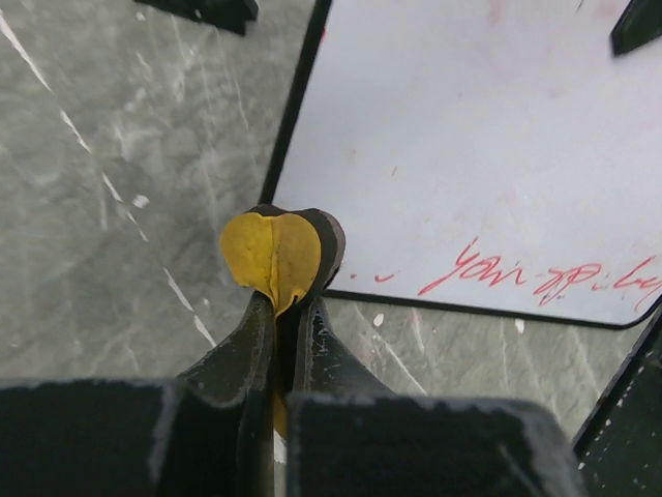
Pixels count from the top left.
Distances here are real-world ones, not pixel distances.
Now find how far pixel (x=584, y=308) is from pixel (x=25, y=366). Round it. Tell me briefly.
Just about 32 cm.

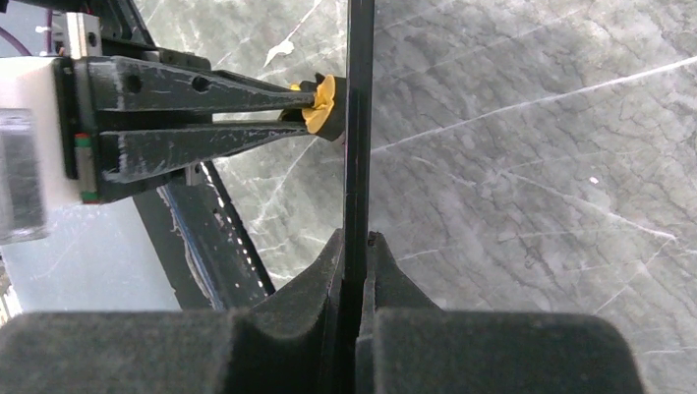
Now find how far pixel (x=278, y=182) is from pixel (x=653, y=167). Round it. Tell me briefly.
Just about 26 cm.

